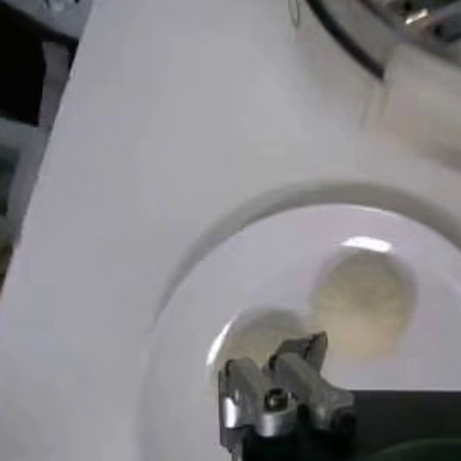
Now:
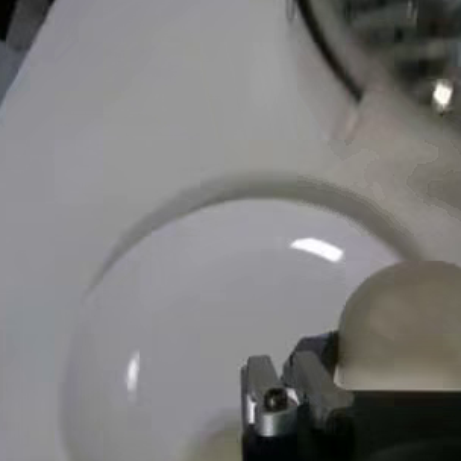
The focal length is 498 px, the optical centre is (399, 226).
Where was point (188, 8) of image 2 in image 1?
[194, 32]
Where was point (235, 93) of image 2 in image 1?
[256, 105]
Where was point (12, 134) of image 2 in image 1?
[49, 191]
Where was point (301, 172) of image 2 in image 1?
[337, 171]
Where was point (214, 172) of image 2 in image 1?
[250, 188]
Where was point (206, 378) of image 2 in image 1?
hidden
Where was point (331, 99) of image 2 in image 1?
[352, 91]
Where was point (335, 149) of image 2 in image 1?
[367, 141]
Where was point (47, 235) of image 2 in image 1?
[100, 285]
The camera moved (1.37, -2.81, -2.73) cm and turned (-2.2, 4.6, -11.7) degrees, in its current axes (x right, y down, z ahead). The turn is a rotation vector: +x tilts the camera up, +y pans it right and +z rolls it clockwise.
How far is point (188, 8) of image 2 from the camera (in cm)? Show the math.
Same point in image 1: (194, 32)
Lens distortion: small
With the camera's turn undone = (194, 32) rotated by (2.2, -4.6, 11.7) degrees = (190, -41)
Disparity in y = -41 - 8 = -49 px
Pixels from centre = -41 - 226 = -267 px
Depth = (focal length · move down - pixels from centre · move ahead) / disparity = (498 · (-2.81) - (-267) · (-2.73)) / (-49) = (-1399.38 - 728.91) / (-49) = -2128.29 / (-49) = 43.4 cm
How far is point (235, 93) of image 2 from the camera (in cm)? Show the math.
Same point in image 1: (256, 105)
Lens distortion: small
With the camera's turn undone = (256, 105) rotated by (2.2, -4.6, 11.7) degrees = (241, 50)
Disparity in y = 50 - 93 = -43 px
Pixels from centre = 50 - 226 = -176 px
Depth = (focal length · move down - pixels from centre · move ahead) / disparity = (498 · (-2.81) - (-176) · (-2.73)) / (-43) = (-1399.38 - 480.48) / (-43) = -1879.86 / (-43) = 43.7 cm
